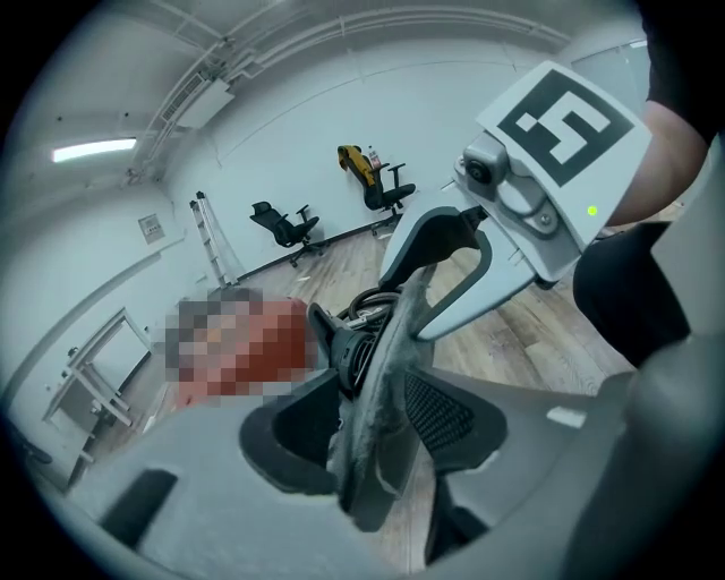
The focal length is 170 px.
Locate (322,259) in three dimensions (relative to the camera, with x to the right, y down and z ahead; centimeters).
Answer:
(-56.1, -34.1, 206.6)

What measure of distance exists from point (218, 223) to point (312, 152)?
2.312 m

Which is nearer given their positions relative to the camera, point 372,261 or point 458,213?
point 458,213

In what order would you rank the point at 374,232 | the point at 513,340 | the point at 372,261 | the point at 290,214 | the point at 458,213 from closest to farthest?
the point at 458,213 < the point at 513,340 < the point at 372,261 < the point at 374,232 < the point at 290,214

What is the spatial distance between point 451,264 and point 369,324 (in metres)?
0.676

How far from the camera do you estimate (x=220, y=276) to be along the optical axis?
292.9 centimetres

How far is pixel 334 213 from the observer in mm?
2542

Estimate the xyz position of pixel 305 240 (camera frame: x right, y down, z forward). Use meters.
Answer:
(-0.952, -0.716, 2.484)

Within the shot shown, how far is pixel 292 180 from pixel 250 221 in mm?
1103

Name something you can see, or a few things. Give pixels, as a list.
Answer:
- bag (380, 420)

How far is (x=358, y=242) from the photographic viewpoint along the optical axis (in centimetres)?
215.9

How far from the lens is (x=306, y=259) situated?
7.933 feet

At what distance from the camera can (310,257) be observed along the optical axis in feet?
7.949

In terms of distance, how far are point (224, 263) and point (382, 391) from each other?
12.867 feet

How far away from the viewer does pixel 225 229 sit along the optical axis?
8.827 feet

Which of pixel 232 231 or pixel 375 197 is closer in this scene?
pixel 375 197

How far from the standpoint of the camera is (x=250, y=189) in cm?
233.7

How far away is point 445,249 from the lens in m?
0.147
